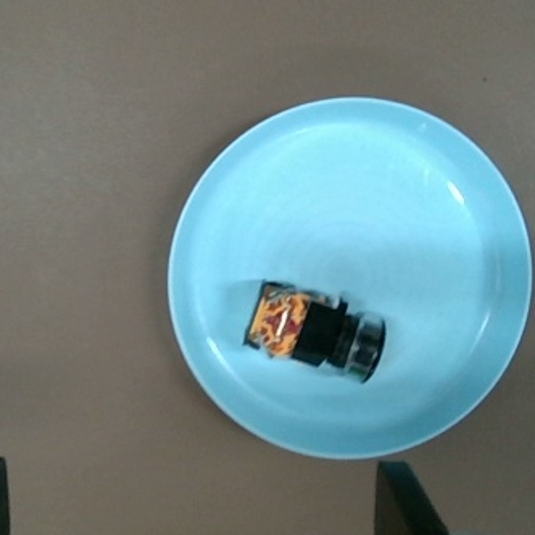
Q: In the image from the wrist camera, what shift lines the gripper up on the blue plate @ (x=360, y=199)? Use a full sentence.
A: To point right at the blue plate @ (x=360, y=199), I need to shift 7.8cm to the right and 7.9cm up.
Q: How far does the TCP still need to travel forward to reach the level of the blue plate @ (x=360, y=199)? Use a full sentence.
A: The approach-axis offset between the TCP and the blue plate @ (x=360, y=199) is 17.4cm.
